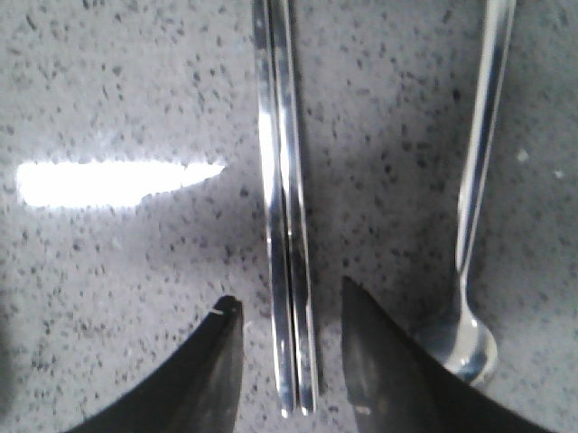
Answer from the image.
Along the tool axis, the spoon seen at <456, 338> sits beyond the tool tip by 2.4 centimetres.
To aim the arm at the spoon seen at <456, 338>, jog it 5.2 centimetres right and 2.1 centimetres down.
